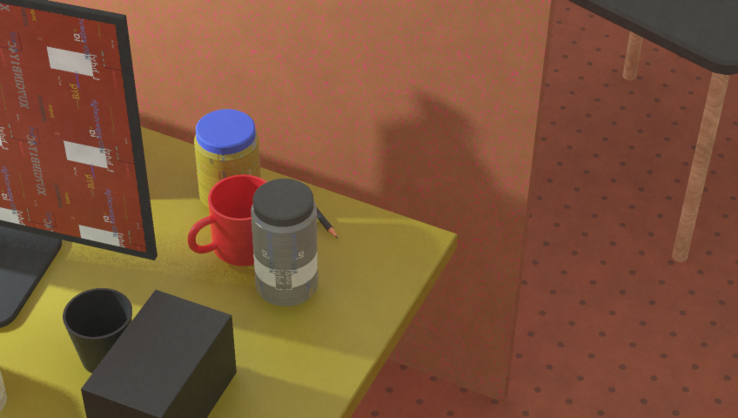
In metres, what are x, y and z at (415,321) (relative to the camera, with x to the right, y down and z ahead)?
(0.076, 0.185, 2.323)

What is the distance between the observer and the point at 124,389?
146.2 cm

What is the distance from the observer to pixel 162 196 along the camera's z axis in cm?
182.0

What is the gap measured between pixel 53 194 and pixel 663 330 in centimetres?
126.4

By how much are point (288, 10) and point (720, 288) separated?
3.319ft

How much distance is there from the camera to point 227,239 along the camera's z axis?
1.704 meters

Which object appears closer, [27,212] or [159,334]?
[159,334]

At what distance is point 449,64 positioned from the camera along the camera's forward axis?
194.3 cm

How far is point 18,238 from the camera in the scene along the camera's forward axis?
5.734 feet

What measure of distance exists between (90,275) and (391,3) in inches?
21.83

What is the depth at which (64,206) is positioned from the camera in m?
1.590

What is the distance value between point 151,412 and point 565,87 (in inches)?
67.51

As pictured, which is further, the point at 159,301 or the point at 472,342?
the point at 472,342

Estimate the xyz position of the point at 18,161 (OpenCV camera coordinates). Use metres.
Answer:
(-0.386, -0.052, 1.561)

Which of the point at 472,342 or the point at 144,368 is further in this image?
the point at 472,342

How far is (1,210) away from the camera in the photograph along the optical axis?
64.03 inches

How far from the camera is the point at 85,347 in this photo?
1.560 metres
